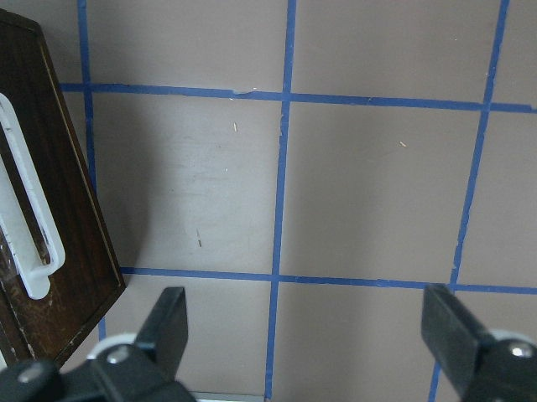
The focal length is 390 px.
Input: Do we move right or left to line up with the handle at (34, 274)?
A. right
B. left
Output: B
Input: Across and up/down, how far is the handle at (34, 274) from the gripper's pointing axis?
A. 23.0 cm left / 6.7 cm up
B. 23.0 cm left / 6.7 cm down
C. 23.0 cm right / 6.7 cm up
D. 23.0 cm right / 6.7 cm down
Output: B
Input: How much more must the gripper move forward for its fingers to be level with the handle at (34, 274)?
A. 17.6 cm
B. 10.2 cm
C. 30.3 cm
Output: A
